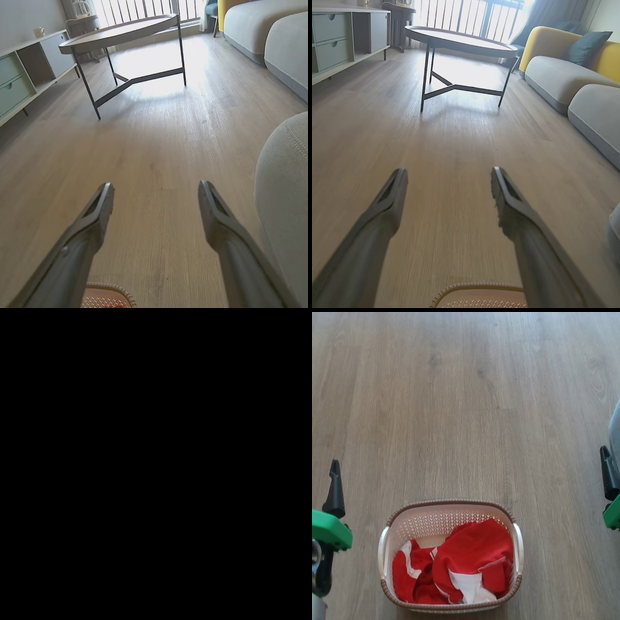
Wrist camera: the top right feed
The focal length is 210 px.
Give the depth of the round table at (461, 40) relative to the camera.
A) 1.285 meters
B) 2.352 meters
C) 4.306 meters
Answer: A
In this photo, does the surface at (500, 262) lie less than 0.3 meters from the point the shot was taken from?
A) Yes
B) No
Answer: B
